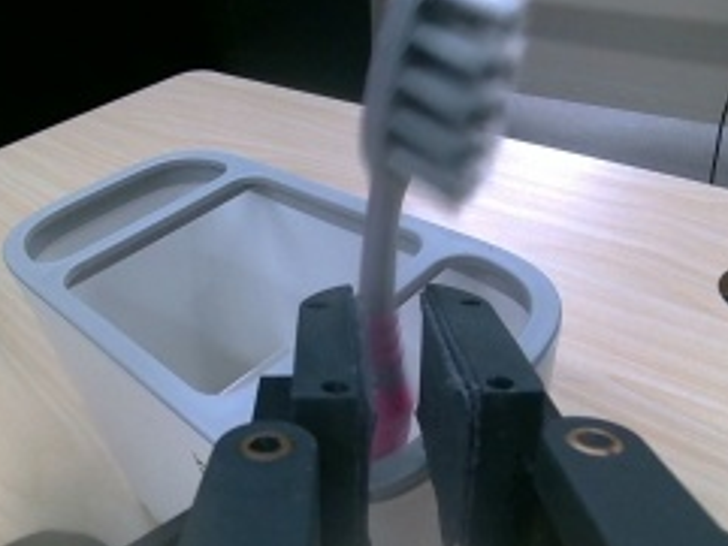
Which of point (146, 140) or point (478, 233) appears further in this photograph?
point (146, 140)

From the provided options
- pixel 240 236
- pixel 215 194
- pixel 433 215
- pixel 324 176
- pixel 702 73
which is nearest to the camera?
pixel 215 194

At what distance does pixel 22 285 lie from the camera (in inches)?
6.71

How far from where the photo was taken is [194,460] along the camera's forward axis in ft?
0.43

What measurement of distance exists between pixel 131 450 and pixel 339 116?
0.39m

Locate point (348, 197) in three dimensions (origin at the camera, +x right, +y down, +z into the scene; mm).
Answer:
(-4, -21, 182)

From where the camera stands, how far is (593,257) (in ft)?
1.12

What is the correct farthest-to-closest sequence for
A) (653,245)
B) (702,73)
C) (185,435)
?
(702,73)
(653,245)
(185,435)

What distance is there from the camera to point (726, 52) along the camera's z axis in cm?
128.4

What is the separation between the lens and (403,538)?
96mm

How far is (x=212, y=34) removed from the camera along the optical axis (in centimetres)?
136.5

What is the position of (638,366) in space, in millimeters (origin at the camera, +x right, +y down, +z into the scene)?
(114, 39, 277)

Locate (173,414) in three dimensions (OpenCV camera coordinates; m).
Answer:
(-0.037, 0.028, 0.124)

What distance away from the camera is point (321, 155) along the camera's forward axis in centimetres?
47.6

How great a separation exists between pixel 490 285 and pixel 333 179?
11.76 inches

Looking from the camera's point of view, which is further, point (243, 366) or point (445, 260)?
point (243, 366)

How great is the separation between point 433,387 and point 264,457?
0.104 feet

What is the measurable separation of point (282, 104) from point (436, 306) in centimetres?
49.7

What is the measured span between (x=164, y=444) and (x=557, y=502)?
0.10 metres

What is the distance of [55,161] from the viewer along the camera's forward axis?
51.8 cm

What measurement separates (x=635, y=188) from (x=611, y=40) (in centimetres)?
115.5

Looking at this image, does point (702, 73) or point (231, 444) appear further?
point (702, 73)

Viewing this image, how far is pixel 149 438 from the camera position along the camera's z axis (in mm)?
158
